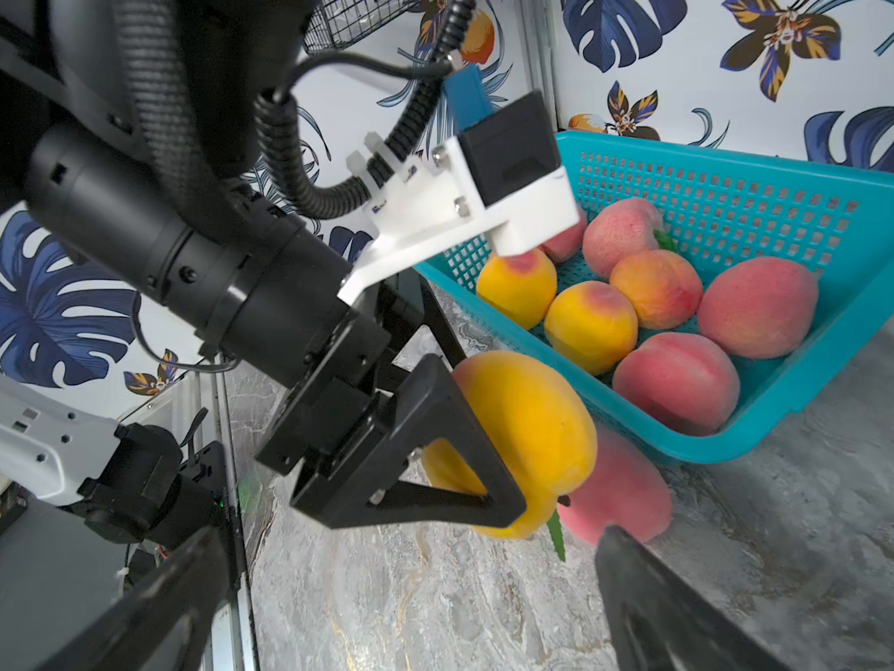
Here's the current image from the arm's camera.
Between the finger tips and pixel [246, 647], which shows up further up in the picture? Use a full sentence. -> The finger tips are further up in the picture.
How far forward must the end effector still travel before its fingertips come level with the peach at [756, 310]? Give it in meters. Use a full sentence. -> The remaining forward travel before the fingers are even with the peach at [756, 310] is 0.200 meters.
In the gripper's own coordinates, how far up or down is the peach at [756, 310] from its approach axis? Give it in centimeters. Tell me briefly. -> Move the gripper 2.5 centimeters down.
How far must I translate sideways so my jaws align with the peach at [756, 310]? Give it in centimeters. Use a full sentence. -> Measured left/right from the fingertips, the peach at [756, 310] sits 25.4 centimeters to the right.
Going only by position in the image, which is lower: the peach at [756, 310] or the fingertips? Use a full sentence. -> The fingertips are lower in the image.
